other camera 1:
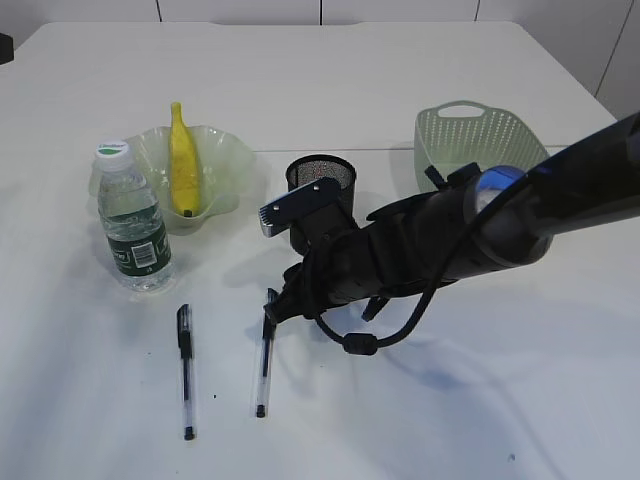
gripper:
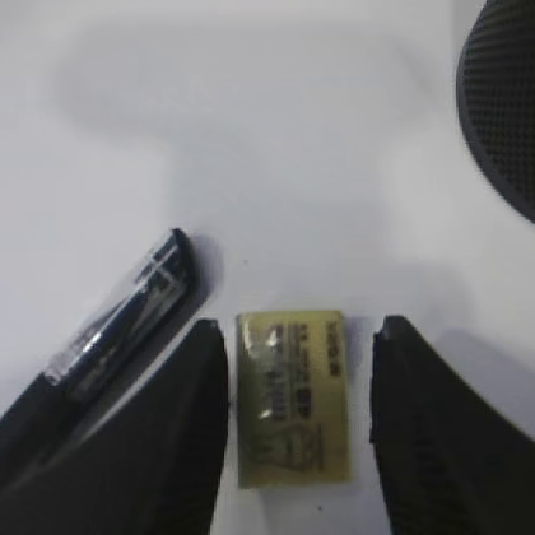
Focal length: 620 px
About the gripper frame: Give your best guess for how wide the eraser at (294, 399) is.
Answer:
2.1 cm
